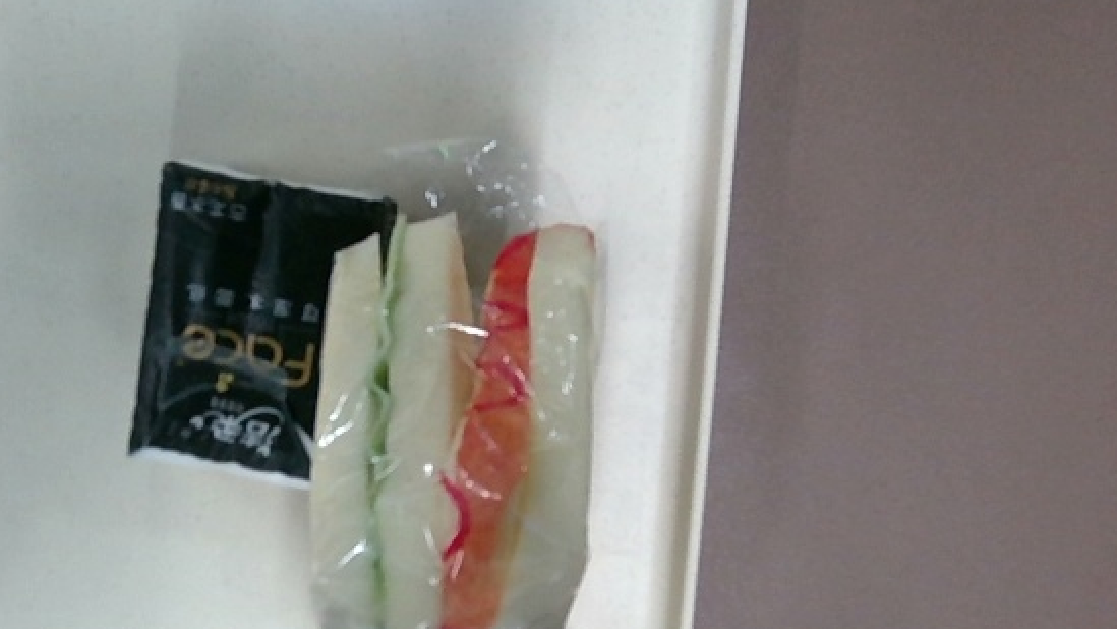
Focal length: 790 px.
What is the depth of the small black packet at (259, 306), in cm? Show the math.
Actual span ~ 6.9 cm
Opposite edges: (234, 465), (280, 182)
Span in the image = sqrt((280 - 234)**2 + (465 - 182)**2) = 287 px
Depth = focal length * actual span / span in the image = 790 * 6.9 / 287 = 19.0 cm
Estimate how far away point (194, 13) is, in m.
0.203
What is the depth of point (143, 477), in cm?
21.9
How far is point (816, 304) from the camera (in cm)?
21.7
